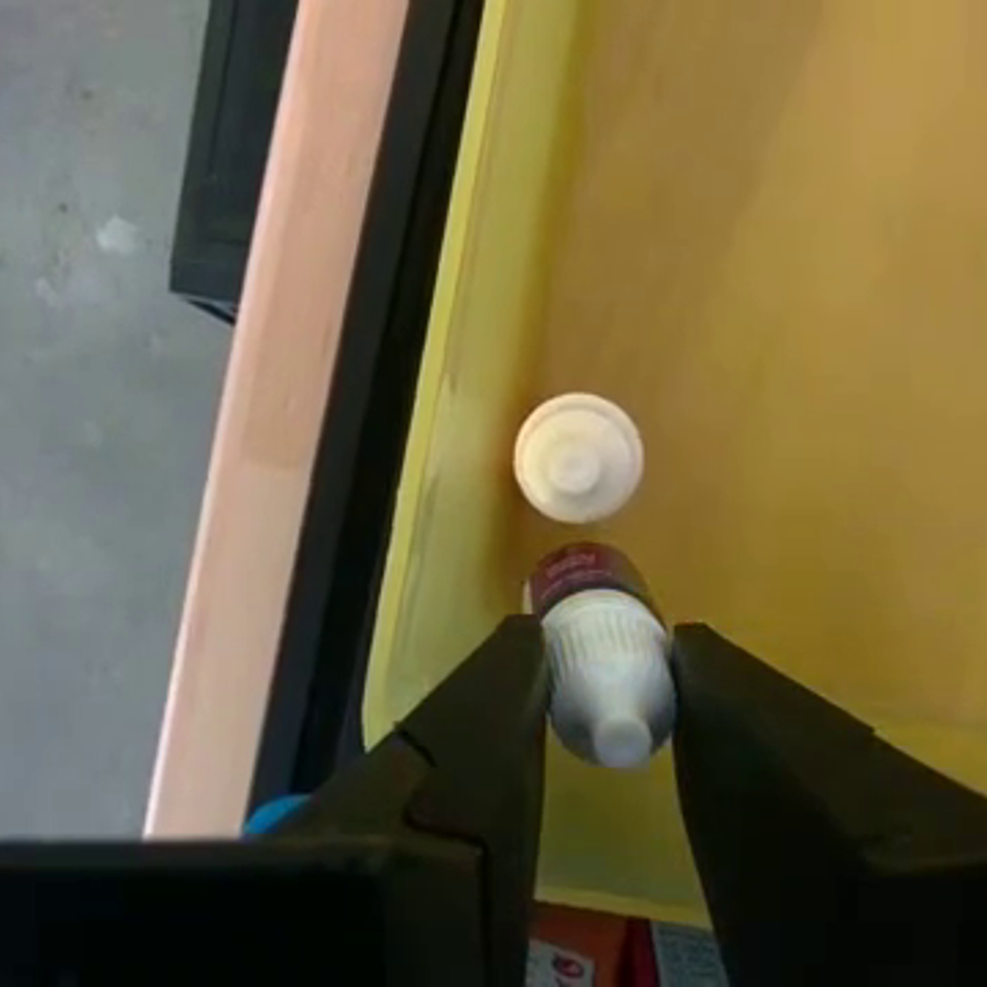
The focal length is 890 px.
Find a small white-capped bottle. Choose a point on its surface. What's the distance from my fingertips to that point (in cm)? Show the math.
Where the fingertips would meet: at (608, 659), depth ≈ 11.0 cm
Small white-capped bottle: at (577, 451), depth ≈ 12.6 cm
Forward = object depth - fingertip depth = 12.6 - 11.0 = 1.6 cm
Right of the fingertips ≈ -0.3 cm
Down from the fingertips ≈ -2.7 cm
Total distance = sqrt(forward^2 + right^2 + down^2) = sqrt(1.6^2 + (-0.3)^2 + (-2.7)^2) = 3.2 cm
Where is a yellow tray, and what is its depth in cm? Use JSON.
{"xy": [941, 248], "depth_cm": 14.4}
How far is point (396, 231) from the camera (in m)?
0.139
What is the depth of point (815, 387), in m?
0.148
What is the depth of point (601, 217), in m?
0.145
